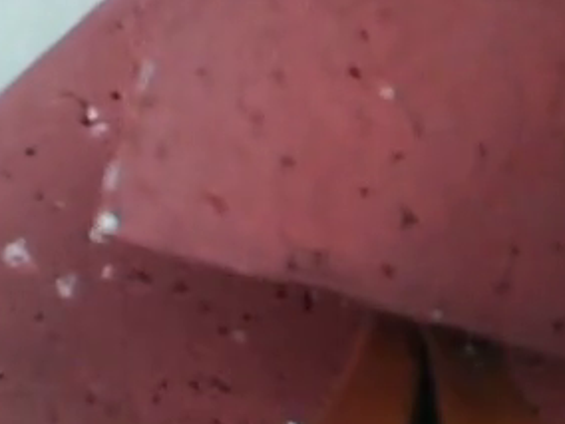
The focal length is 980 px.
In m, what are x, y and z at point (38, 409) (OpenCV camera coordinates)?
(-0.030, 0.024, 0.131)

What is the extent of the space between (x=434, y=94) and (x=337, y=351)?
5.2 centimetres

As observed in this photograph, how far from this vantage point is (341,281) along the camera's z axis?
97mm

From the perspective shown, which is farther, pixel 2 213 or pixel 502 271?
pixel 2 213

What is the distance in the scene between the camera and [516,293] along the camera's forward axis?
95 mm

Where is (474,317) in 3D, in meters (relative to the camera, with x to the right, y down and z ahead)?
(0.019, 0.010, 0.096)

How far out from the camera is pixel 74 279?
0.131m

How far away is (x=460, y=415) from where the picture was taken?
0.301ft

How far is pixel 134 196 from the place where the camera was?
0.326ft

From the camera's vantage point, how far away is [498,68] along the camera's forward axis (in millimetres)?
93

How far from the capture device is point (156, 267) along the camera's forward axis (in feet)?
0.433

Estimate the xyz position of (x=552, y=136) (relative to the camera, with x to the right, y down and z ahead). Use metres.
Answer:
(0.026, -0.007, 0.093)

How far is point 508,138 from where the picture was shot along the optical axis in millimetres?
94

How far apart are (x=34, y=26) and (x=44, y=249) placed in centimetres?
6.2

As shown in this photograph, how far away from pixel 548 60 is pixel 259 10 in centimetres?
2.9

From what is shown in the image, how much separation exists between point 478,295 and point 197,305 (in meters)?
0.048

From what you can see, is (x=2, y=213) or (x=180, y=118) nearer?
(x=180, y=118)

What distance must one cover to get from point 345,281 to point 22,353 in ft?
0.170

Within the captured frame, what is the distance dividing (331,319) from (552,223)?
4.8 centimetres

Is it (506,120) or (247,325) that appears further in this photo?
(247,325)

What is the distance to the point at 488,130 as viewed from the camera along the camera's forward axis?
9.4cm
